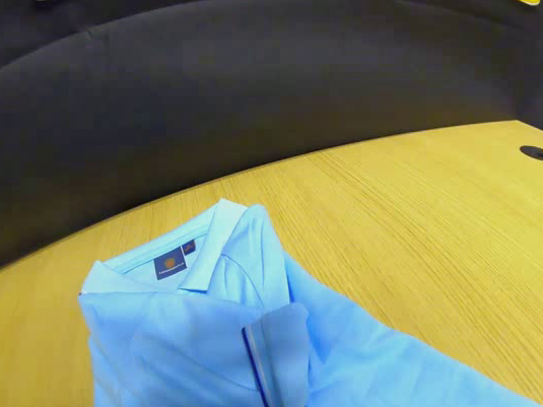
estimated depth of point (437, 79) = 0.35 m.
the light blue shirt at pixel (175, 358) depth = 0.16 m.
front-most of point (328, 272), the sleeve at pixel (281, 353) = The sleeve at pixel (281, 353).
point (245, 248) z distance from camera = 0.23 m.
